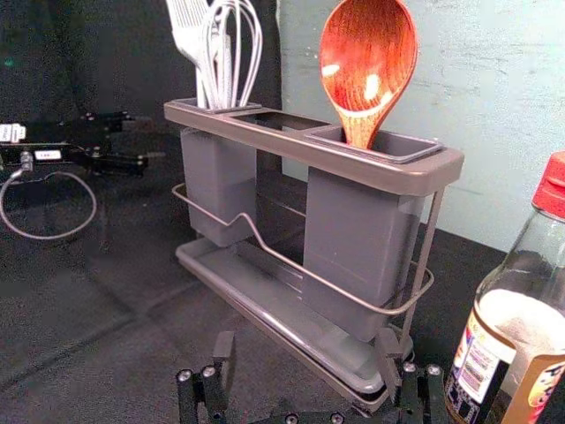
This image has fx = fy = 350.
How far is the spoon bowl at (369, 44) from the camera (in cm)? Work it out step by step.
Actual size: about 5.6 cm
Edge pixels: (321, 74), (411, 74)
Size in the image = 411 - 321 = 90 px
Depth = focal length * actual size / size in the image = 350 * 5.6 / 90 = 21.8 cm
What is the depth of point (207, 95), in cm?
28.7
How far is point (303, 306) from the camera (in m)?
0.299
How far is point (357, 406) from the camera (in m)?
0.226
